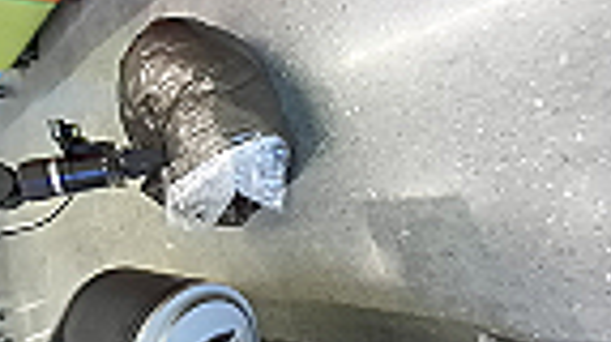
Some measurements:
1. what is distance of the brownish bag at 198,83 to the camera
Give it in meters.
About 0.532 m from the camera.
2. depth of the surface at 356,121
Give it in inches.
About 22.1 in.
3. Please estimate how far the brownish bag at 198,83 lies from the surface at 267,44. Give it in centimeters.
Around 18.4 cm, point to point.
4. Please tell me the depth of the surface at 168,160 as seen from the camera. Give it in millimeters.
567 mm, roughly.
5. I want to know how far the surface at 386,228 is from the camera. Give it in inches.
Close to 21.4 in.
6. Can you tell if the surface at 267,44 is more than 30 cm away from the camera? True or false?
True.
